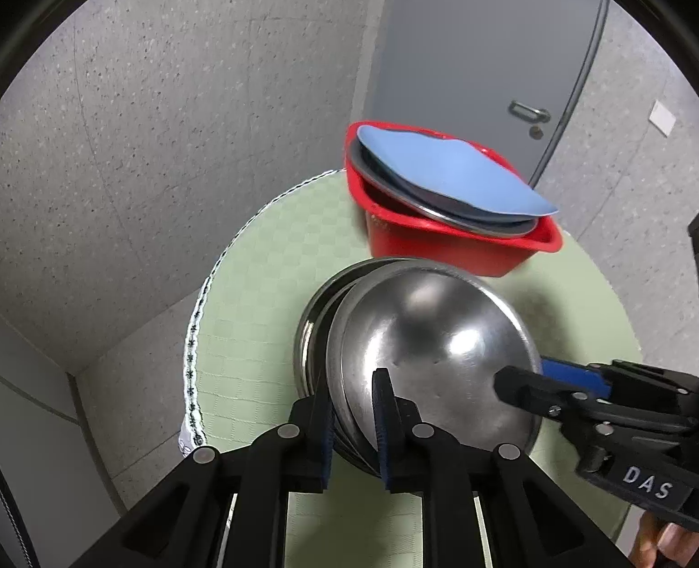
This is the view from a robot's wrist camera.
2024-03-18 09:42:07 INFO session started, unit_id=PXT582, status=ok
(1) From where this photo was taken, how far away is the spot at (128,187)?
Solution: 64.9 cm
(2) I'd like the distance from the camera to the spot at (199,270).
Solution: 115.5 cm
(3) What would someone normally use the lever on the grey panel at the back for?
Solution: Opening the door
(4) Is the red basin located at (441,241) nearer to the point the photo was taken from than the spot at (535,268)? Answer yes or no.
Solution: yes
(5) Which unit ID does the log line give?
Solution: The unit ID in the log line is PXT582.
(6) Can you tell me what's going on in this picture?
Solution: Black gripper jaws are at a shiny metal bowl on a round table with a pale green cover, with a red tub holding other dishes behind it and a grey door in the background.
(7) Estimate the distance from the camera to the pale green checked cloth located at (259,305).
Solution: 23.9 cm
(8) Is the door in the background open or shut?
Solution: Shut
